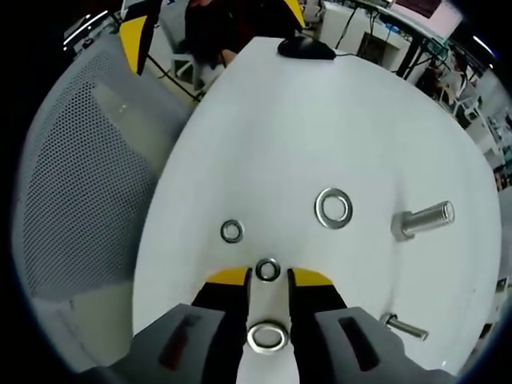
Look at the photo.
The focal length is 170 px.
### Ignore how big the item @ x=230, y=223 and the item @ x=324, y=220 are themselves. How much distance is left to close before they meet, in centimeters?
5.8

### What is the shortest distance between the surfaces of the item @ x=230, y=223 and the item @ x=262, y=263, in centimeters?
2.2

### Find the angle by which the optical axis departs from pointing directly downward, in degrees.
20

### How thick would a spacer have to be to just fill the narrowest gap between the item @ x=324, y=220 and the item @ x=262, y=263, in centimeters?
4.7

